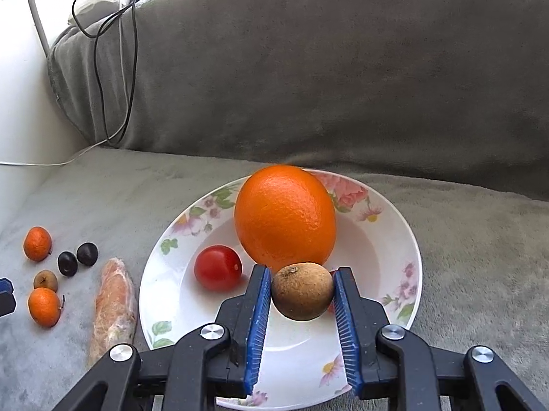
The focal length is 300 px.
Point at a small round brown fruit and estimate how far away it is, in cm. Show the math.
Pixel: (303, 288)
Edges: (302, 263), (302, 321)
Apparent size = 321 - 263 = 58 px
Physical size ≈ 2.3 cm
Distance from the camera = focal length × physical size / apparent size = 300 × 2.3 / 58 = 11.9 cm
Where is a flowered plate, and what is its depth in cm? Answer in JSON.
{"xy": [303, 372], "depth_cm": 13.7}
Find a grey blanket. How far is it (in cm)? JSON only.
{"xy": [498, 77], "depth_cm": 18.5}
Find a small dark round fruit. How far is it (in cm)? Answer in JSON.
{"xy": [86, 253], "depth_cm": 23.4}
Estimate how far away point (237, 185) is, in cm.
23.9
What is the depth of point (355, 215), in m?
0.209
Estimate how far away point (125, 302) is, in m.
0.182
